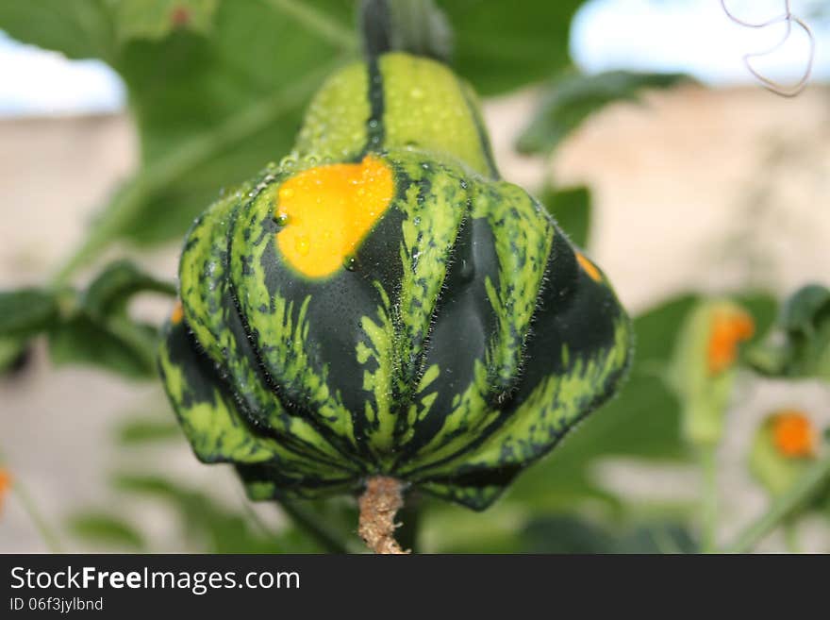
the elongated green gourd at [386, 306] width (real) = 7.6cm
